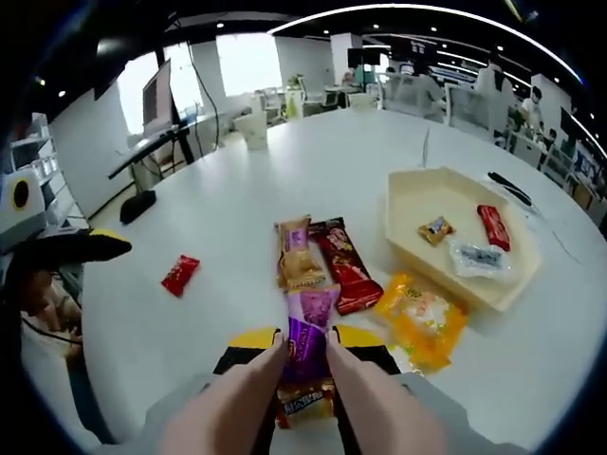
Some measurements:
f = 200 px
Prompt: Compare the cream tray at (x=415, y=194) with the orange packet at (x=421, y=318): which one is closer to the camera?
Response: Looks like the orange packet.

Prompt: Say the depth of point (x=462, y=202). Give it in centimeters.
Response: 21.4 centimeters.

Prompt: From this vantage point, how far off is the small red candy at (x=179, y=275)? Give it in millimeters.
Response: 171 millimeters.

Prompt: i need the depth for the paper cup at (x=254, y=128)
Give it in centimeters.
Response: It's about 41.1 centimeters away.

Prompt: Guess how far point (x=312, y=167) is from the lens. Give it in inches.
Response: Depth: 12.8 inches.

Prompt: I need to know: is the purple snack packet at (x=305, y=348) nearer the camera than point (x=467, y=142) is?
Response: Yep.

